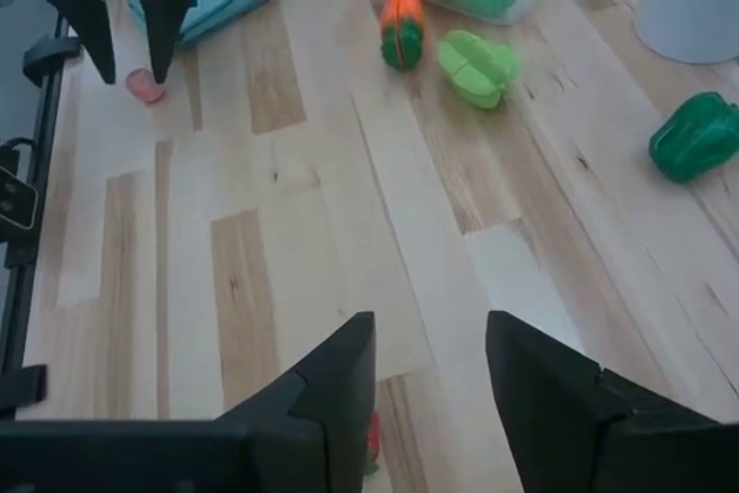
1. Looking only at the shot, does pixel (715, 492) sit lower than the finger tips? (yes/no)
Yes
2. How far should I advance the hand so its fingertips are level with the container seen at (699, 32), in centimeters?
27.5 cm
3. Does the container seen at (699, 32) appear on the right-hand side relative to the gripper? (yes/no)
Yes
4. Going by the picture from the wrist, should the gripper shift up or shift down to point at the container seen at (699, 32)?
Up
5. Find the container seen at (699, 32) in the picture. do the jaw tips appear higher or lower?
Lower
